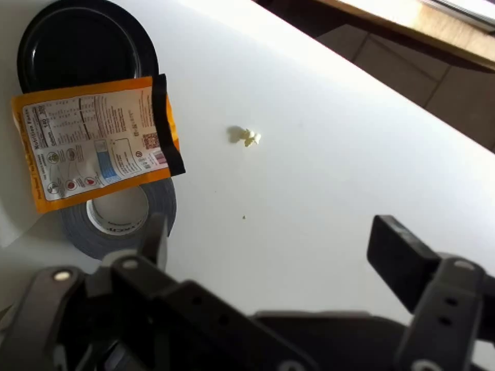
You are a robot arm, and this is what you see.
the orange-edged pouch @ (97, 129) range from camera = 0.437 meters
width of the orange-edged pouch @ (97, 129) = 0.130 meters
